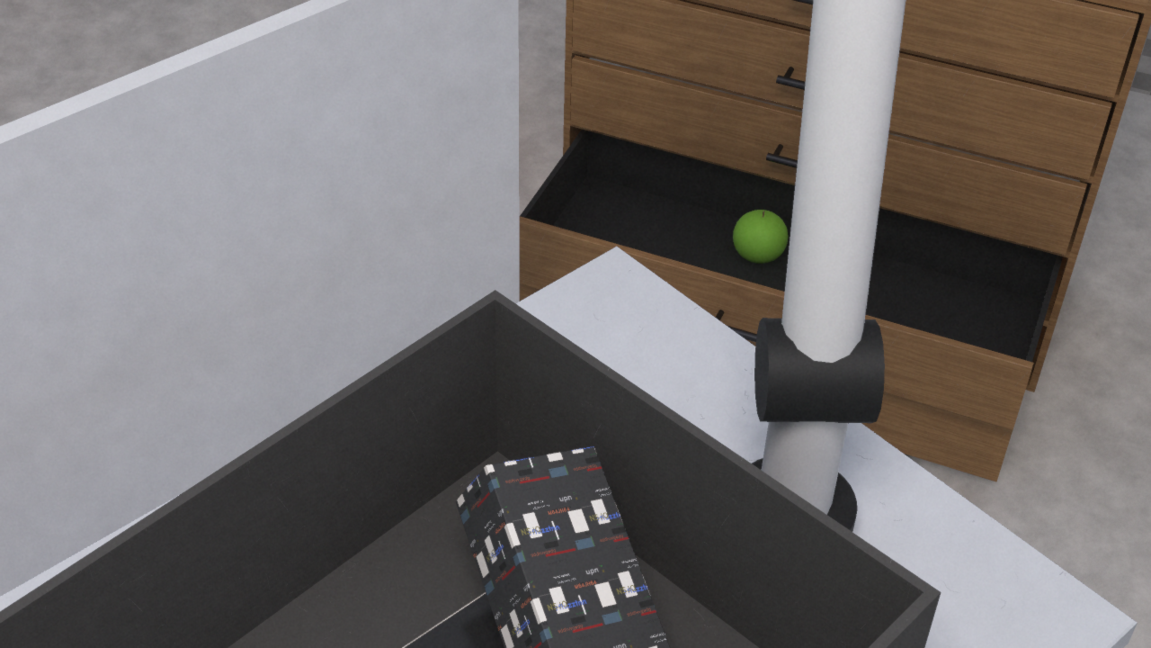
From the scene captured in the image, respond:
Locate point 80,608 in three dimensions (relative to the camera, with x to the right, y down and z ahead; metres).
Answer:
(-0.314, 0.180, 0.990)

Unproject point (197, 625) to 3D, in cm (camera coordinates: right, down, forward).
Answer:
(-26.4, 21.0, 109.0)

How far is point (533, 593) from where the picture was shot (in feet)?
3.429

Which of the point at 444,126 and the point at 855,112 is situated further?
the point at 444,126

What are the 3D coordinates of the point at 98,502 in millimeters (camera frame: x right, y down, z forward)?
(-432, 162, 1413)

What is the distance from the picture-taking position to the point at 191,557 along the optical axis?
1.047 m

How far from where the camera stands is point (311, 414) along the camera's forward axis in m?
1.074

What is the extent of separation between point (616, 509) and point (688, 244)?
1.225 metres

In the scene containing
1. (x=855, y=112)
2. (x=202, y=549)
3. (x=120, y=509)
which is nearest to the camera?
(x=855, y=112)

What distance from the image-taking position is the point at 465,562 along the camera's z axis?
3.917 feet

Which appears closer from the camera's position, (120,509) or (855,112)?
(855,112)

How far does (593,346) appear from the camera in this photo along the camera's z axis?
1.377 metres

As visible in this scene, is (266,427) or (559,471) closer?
(559,471)

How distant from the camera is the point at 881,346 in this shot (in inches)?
42.63

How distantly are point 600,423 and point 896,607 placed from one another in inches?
10.27

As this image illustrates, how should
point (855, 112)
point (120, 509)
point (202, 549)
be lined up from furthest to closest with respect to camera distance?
point (120, 509)
point (202, 549)
point (855, 112)

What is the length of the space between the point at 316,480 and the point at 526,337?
0.186 m

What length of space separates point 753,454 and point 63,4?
2.177 meters

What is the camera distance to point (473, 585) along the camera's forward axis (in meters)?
1.178

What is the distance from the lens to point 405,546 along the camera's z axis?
3.948 ft

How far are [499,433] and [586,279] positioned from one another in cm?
23.4

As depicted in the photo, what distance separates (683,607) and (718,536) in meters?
0.087

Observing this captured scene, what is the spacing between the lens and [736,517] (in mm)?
1079
